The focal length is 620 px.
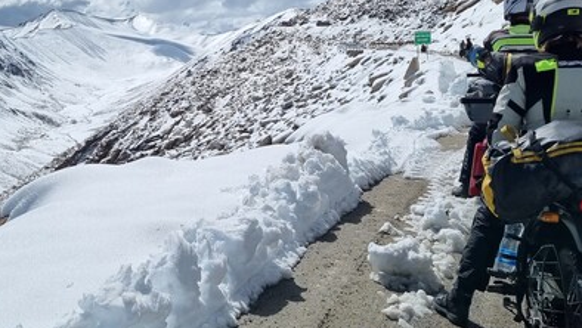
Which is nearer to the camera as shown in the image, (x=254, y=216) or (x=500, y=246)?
(x=500, y=246)

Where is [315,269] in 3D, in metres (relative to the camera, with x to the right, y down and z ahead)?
(0.22, 1.00, 5.99)

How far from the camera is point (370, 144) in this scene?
1106 centimetres

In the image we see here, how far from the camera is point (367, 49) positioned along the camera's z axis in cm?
3550

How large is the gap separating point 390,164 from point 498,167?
21.9 ft

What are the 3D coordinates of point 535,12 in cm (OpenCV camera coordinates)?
(162, -101, 422)

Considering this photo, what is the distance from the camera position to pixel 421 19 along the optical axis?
155ft

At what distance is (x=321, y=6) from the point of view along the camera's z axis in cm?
6478

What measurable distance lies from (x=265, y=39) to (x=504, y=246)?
5180 centimetres

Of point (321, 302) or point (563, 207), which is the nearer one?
point (563, 207)

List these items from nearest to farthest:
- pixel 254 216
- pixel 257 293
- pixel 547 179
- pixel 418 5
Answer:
pixel 547 179 < pixel 257 293 < pixel 254 216 < pixel 418 5

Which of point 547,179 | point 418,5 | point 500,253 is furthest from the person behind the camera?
point 418,5

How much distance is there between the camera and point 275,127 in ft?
84.9

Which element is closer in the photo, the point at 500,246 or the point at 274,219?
the point at 500,246

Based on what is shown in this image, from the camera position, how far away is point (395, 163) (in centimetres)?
1025

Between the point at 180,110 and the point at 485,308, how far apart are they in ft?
139

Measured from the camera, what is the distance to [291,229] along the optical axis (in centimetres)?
657

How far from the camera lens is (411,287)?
5391mm

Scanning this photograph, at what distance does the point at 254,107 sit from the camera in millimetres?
32613

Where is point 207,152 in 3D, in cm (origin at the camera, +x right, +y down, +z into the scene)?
(-360, -49, 2653)

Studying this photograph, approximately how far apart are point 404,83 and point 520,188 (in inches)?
713

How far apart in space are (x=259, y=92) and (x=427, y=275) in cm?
3141

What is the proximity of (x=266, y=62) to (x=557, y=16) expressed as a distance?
41536 mm
